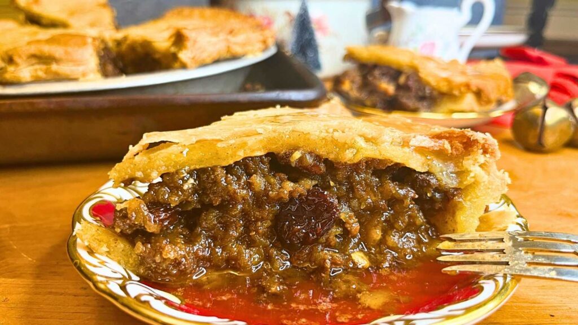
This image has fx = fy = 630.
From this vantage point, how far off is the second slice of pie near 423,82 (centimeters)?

36.9 centimeters

